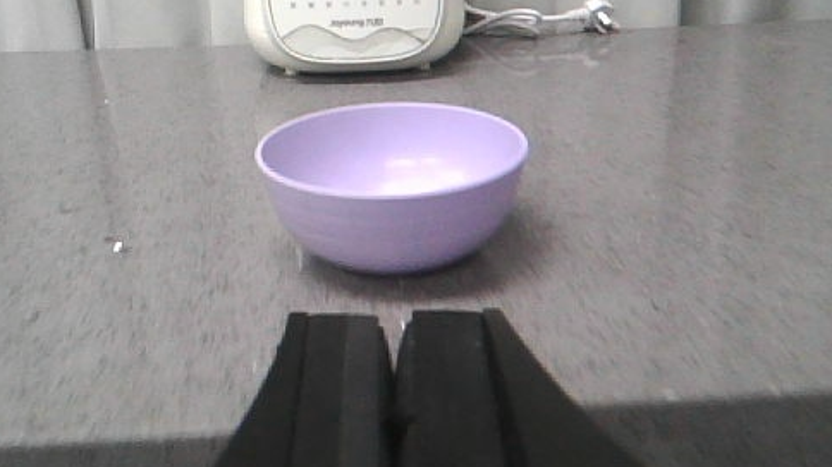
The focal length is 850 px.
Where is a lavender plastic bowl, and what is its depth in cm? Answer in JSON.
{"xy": [422, 158], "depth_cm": 47.4}
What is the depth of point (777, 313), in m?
0.371
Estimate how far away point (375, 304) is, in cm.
38.5
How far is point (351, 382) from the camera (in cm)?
9.7
